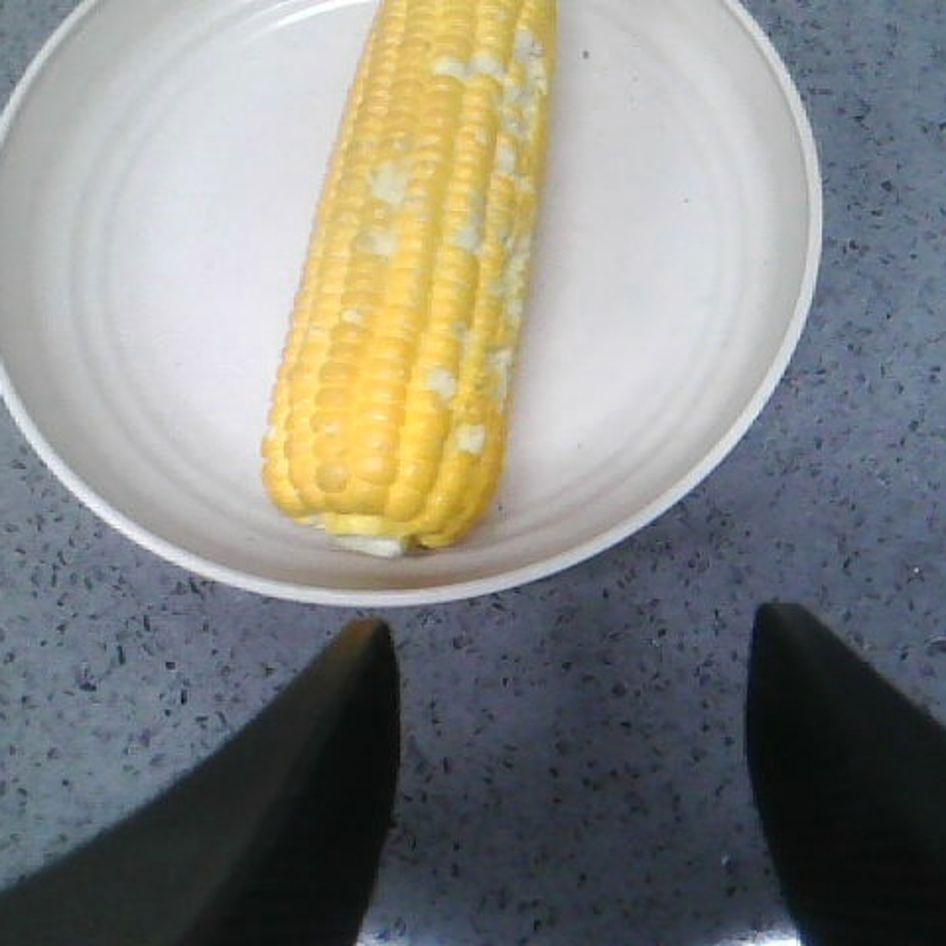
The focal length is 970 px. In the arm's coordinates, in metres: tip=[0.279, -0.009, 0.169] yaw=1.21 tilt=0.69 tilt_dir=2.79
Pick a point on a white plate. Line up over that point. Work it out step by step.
White plate: at (152, 176)
Going straight down, the gripper lands at: (562, 701)
Error right in the image ≈ -0.104 m
Error up in the image ≈ 0.128 m
Image right, in the arm's axes = (cos(yaw), sin(yaw)) = (cos(1.21), sin(1.21)) = (0.353, 0.936)
Image up, in the arm's axes = (-sin(yaw), cos(yaw)) = (-0.936, 0.353)
Move = error right × image right + error up × image up = -0.104 × (0.353, 0.936) + 0.128 × (-0.936, 0.353) = (-0.157, -0.052) m
Target = tip + move = (0.279, -0.009) + (-0.157, -0.052) = (0.122, -0.061) m
Length of the move = √((-0.157)² + (-0.052)²) = 0.165 m
Lined up to begin with (within 0.02 m)? 0.165 ≥ 0.02, so no
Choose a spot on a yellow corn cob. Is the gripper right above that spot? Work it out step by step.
Yellow corn cob: at (385, 442)
Going straight down, the gripper lands at: (562, 701)
Error right in the image ≈ -0.034 m
Error up in the image ≈ 0.044 m
Image right, in the arm's axes = (cos(yaw), sin(yaw)) = (cos(1.21), sin(1.21)) = (0.353, 0.936)
Image up, in the arm's axes = (-sin(yaw), cos(yaw)) = (-0.936, 0.353)
Move = error right × image right + error up × image up = -0.034 × (0.353, 0.936) + 0.044 × (-0.936, 0.353) = (-0.053, -0.016) m
Target = tip + move = (0.279, -0.009) + (-0.053, -0.016) = (0.226, -0.025) m
Length of the move = √((-0.053)² + (-0.016)²) = 0.055 m
Lined up (within 0.02 m)? 0.055 ≥ 0.02, so no
